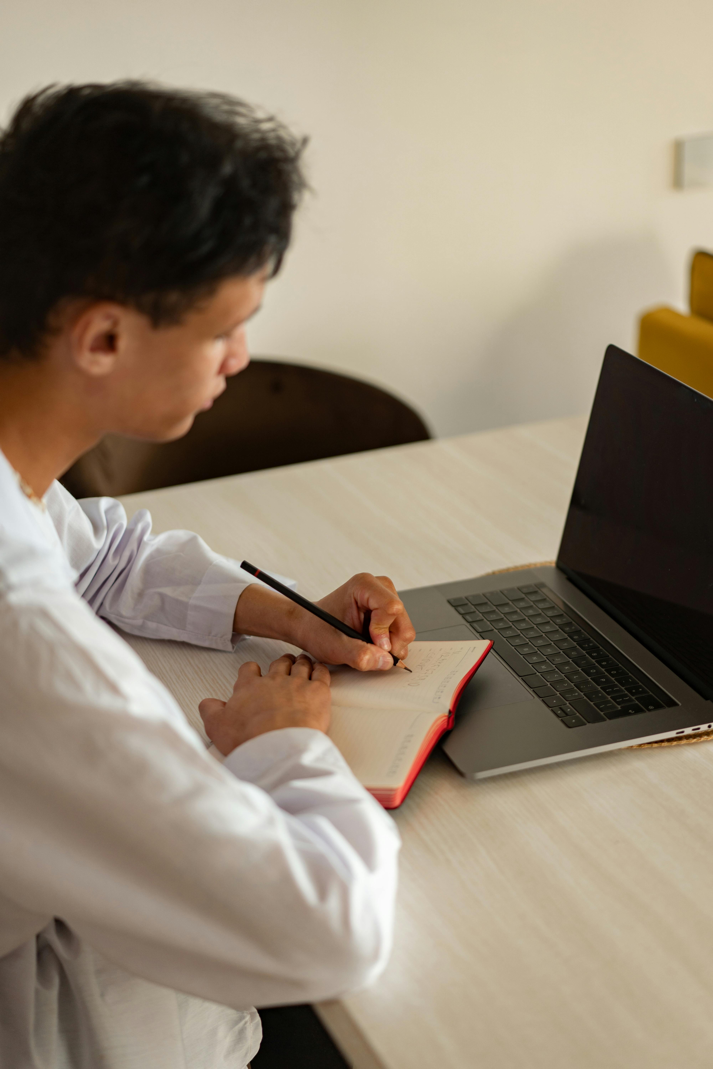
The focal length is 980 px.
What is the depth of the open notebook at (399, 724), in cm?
87.7
